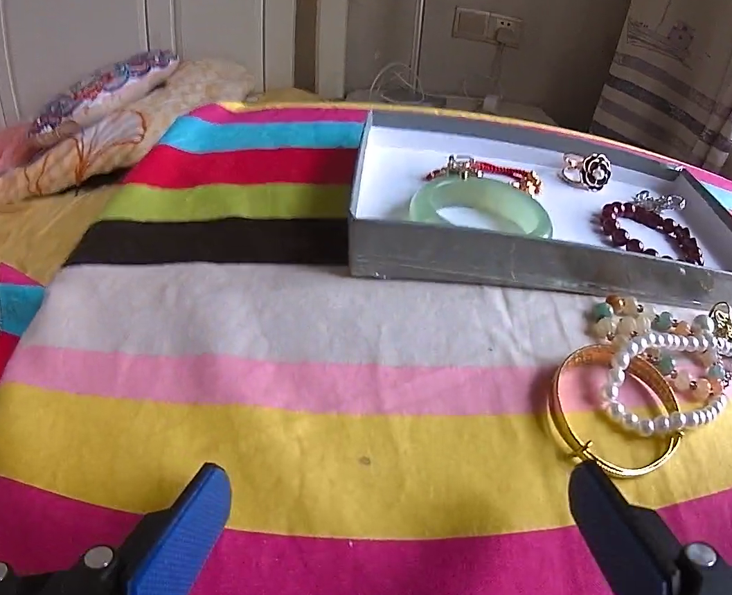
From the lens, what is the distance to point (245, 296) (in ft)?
0.635

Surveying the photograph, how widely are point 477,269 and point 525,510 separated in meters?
0.112

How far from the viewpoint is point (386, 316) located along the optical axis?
0.608 ft

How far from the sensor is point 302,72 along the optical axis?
0.974 meters

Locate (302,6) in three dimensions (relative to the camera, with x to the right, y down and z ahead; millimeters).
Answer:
(-166, -715, 861)

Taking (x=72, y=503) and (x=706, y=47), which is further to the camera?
(x=706, y=47)

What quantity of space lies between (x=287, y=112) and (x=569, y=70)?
0.933 meters

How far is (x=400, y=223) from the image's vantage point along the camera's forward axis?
0.181m

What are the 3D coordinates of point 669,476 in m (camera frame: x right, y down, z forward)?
(0.118, 0.067, 0.125)

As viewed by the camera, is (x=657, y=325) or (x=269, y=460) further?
(x=657, y=325)

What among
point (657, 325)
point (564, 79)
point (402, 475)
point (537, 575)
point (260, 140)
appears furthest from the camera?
point (564, 79)

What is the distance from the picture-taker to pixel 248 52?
0.925 m

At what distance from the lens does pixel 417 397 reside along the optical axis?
15.4cm

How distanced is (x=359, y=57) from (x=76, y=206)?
0.737 m

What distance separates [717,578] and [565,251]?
0.159 metres

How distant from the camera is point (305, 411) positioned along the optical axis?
148mm

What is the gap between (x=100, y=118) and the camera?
2.175ft
